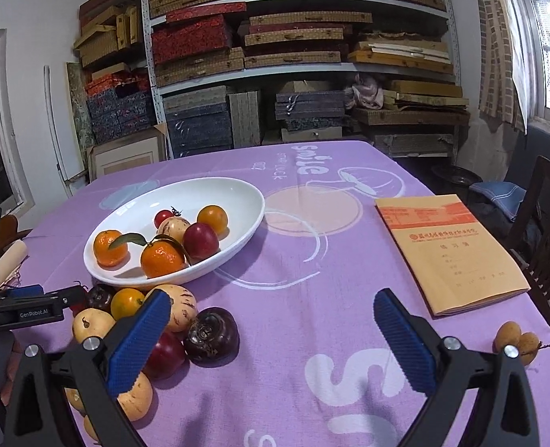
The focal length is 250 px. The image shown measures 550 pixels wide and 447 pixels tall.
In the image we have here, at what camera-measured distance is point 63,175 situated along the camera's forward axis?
1.133 m

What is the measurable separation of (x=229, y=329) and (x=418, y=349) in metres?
0.141

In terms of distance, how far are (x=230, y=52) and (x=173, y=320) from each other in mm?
1365

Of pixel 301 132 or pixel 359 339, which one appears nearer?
pixel 359 339

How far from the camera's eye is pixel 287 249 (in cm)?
28.1

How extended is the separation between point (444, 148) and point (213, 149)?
1.442 meters

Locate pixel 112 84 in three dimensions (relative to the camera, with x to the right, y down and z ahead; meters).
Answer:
(-1.111, -0.952, 1.217)

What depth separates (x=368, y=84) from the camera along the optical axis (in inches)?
49.12

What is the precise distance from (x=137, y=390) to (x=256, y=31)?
1.499 metres

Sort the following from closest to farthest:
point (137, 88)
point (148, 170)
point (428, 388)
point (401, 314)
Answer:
point (428, 388) → point (401, 314) → point (148, 170) → point (137, 88)

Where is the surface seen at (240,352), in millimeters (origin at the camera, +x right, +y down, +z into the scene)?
(-26, 101, 173)

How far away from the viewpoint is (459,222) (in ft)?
0.903

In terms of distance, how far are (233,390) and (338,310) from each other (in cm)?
11.1

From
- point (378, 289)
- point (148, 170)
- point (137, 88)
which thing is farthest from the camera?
point (137, 88)

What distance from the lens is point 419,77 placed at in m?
1.120

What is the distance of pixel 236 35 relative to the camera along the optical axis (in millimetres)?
1173

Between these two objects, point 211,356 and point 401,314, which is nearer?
point 401,314

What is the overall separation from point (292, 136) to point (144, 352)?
4.504ft

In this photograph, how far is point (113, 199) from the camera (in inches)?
20.01

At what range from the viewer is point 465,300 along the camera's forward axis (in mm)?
170

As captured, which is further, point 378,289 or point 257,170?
point 257,170

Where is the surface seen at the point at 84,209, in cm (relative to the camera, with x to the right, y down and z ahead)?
(-47.7, -3.5, 48.5)

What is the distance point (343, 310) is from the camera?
199mm
